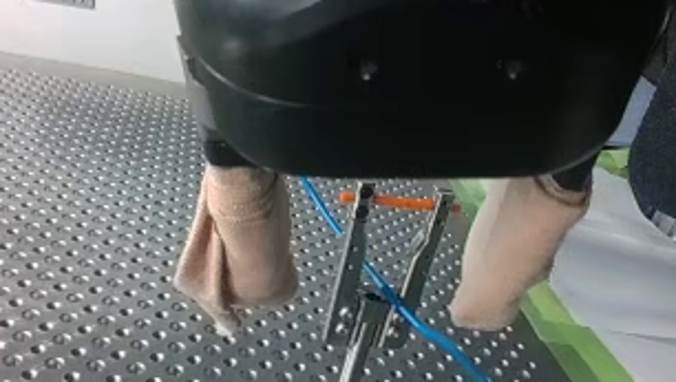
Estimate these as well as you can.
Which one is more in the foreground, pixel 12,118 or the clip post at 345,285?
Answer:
The clip post at 345,285 is closest.
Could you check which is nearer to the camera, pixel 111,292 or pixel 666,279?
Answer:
Pretty sure it's pixel 111,292.
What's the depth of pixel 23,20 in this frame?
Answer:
45.7 inches, roughly.
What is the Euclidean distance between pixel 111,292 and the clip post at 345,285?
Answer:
Just about 9.2 inches.
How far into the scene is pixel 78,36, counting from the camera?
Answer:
It's 46.6 inches away.
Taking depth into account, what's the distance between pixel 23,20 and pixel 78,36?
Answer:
Just about 3.5 inches.
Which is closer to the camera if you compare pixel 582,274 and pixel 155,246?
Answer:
Pixel 155,246 is in front.
